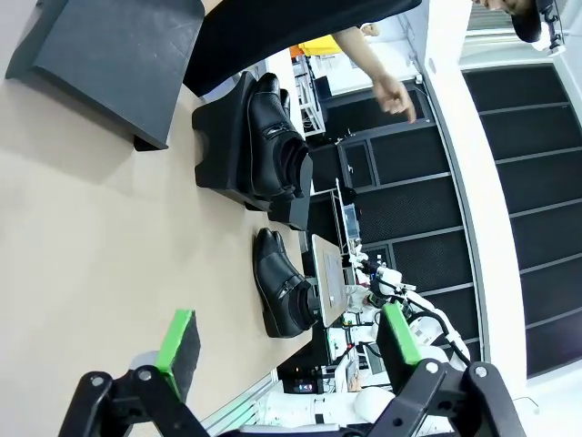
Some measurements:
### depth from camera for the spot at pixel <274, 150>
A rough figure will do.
About 580 mm from the camera.

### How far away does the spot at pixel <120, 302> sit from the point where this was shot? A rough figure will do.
Around 343 mm.

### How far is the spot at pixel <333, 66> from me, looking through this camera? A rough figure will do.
4706 mm, roughly.

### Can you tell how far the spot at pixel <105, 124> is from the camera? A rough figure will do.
The camera is 361 mm from the spot at pixel <105, 124>.

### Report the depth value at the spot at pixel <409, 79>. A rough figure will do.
Roughly 4686 mm from the viewpoint.

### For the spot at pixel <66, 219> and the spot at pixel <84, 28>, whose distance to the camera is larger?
My answer is the spot at pixel <66, 219>.

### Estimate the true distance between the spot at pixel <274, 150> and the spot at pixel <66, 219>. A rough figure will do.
Around 377 mm, point to point.

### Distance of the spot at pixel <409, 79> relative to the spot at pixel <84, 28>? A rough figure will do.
The distance is about 5350 mm.

